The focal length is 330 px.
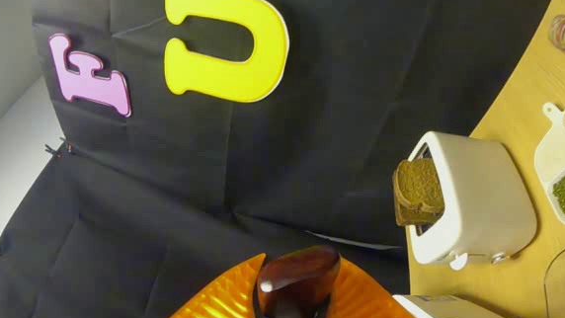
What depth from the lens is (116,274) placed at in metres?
1.019

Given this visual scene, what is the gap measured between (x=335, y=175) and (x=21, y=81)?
2566 millimetres

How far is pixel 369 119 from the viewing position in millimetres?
708

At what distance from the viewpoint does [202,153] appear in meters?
0.905

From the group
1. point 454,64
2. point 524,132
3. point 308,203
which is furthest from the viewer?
point 308,203

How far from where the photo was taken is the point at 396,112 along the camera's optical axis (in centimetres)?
67.4

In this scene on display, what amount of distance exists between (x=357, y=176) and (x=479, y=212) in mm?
490

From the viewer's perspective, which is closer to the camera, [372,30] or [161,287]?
[372,30]

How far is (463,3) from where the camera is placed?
449 millimetres

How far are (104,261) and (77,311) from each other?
27.5 centimetres

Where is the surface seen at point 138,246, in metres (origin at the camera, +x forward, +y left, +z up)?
(1.134, 0.561, -0.410)

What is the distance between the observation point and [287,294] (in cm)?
9.9

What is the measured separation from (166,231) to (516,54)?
46.71 inches

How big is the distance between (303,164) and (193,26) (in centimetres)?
48.5

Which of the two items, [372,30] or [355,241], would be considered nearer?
[372,30]

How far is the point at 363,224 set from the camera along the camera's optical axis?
0.941 meters

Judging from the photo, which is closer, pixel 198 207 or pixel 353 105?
pixel 353 105

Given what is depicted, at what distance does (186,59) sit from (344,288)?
0.721m

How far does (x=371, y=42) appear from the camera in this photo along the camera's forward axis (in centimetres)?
57.2

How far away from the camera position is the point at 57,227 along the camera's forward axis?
3.414 ft

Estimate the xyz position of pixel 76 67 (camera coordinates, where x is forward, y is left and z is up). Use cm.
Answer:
(82.6, 66.4, 30.4)

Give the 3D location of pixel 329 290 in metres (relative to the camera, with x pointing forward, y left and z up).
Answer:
(0.105, -0.016, -0.054)

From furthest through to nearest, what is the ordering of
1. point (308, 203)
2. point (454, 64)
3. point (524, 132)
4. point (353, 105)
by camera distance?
point (308, 203) > point (353, 105) > point (454, 64) > point (524, 132)
